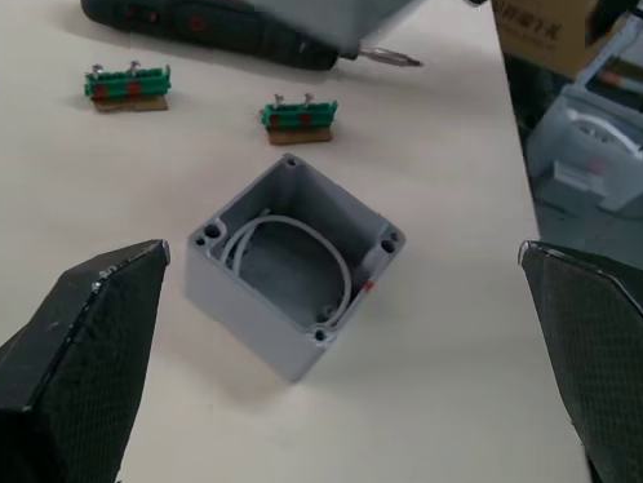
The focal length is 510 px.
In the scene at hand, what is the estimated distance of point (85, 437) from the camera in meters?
0.065

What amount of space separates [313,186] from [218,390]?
0.101 meters

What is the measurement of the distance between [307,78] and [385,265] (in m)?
0.180

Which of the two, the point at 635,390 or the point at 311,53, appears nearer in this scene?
the point at 635,390

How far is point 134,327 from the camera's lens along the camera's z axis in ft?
0.270

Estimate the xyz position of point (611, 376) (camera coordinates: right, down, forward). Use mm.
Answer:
(42, 20, 76)

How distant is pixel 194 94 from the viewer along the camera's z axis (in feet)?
1.020

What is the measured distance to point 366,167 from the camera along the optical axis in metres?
0.315

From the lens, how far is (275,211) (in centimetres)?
26.2

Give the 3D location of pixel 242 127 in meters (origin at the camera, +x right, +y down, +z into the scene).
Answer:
(-0.049, -0.070, 0.307)

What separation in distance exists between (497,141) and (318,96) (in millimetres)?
132

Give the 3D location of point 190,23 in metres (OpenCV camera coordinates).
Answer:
(-0.083, -0.138, 0.313)

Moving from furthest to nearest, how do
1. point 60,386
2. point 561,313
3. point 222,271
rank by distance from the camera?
1. point 222,271
2. point 561,313
3. point 60,386

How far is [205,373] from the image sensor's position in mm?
218

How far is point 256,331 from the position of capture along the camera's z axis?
0.215 m

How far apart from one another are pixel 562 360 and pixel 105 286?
0.251 feet

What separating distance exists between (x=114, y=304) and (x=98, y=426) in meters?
0.017

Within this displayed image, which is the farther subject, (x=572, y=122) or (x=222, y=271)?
(x=572, y=122)

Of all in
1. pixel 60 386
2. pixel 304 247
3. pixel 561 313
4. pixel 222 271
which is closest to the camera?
pixel 60 386

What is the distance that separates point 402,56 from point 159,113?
0.198 meters

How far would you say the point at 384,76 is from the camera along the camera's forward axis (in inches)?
14.72

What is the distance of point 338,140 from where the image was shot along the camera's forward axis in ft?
1.060
